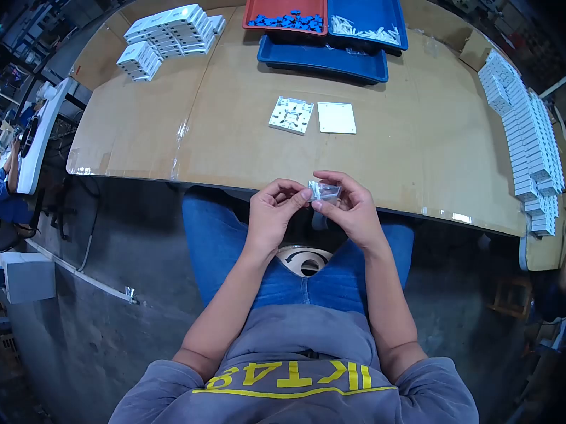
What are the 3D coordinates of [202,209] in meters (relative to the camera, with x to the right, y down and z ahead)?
(-0.215, -0.008, 0.560)

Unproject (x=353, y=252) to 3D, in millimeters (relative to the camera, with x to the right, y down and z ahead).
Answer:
(177, 100, 522)

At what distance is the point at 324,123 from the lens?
47.5 centimetres

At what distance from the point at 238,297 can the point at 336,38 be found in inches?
28.22

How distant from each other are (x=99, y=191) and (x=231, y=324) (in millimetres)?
1550

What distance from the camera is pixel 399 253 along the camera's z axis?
18.52 inches

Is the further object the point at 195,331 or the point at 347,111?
the point at 347,111

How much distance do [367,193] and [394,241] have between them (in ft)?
0.76

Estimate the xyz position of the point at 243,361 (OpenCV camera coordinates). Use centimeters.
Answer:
(-6.2, 24.8, 29.5)

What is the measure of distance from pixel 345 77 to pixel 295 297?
564 mm

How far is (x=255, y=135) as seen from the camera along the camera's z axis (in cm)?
48.4

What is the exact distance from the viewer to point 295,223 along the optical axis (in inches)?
42.09

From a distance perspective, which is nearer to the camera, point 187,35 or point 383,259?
point 383,259

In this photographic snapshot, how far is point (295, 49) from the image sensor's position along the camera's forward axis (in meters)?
0.51

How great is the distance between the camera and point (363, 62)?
499 mm

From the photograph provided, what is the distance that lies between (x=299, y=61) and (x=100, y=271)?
184.4cm

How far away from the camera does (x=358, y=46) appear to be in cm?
48.2

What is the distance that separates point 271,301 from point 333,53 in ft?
2.22

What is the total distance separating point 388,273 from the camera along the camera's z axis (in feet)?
1.09

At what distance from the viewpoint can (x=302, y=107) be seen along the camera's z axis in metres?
0.48
